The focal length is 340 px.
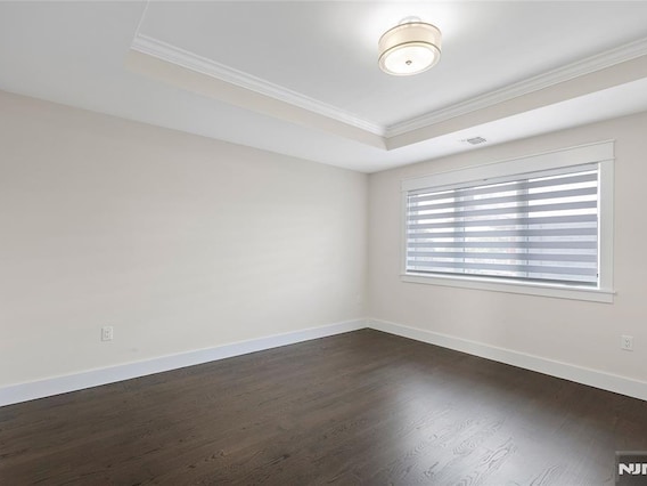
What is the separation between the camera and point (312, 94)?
10.3 feet

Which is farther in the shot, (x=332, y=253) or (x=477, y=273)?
(x=332, y=253)

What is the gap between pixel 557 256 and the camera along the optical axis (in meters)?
3.41

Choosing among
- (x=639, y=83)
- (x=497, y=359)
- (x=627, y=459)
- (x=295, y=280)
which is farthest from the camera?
(x=295, y=280)

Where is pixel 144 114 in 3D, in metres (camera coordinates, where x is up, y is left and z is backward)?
(1.17, 1.64, -3.07)

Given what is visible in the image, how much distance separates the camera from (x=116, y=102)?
2.83 metres

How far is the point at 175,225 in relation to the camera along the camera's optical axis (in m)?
3.45

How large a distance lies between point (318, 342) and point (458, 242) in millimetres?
2249

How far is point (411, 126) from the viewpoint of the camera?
12.4 feet

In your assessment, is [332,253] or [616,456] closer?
[616,456]

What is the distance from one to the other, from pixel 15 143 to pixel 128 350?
1975mm

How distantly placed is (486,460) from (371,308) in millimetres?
3354

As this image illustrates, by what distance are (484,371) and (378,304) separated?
198cm

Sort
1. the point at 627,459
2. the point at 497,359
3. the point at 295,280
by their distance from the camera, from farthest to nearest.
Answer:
the point at 295,280 > the point at 497,359 > the point at 627,459

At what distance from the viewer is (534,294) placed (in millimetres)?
3517

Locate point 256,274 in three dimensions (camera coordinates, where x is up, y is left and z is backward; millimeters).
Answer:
(-381, 806, -4063)

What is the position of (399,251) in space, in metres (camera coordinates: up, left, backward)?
(-0.13, -1.12, -4.96)

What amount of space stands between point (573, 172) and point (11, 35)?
14.9 feet

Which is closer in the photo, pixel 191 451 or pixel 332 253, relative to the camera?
pixel 191 451

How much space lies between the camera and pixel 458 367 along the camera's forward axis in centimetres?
356

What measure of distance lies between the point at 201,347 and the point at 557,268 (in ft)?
12.5

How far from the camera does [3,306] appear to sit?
262cm

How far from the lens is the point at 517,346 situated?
3.64 meters
